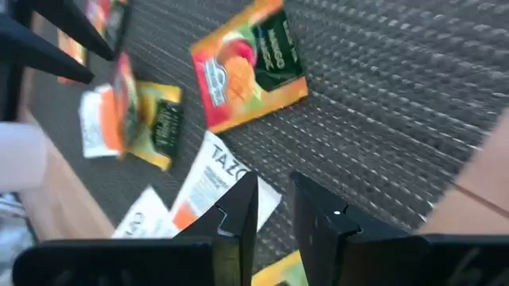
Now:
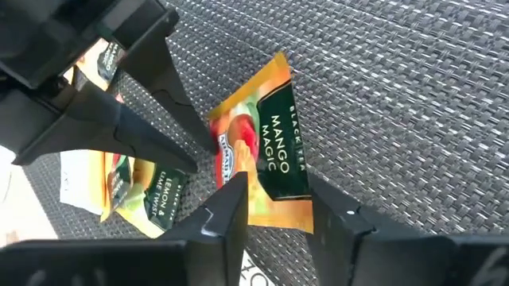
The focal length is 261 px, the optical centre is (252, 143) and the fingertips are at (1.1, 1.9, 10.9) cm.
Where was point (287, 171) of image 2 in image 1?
[282, 65]
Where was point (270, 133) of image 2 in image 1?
[267, 43]
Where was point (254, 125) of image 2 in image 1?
[249, 43]
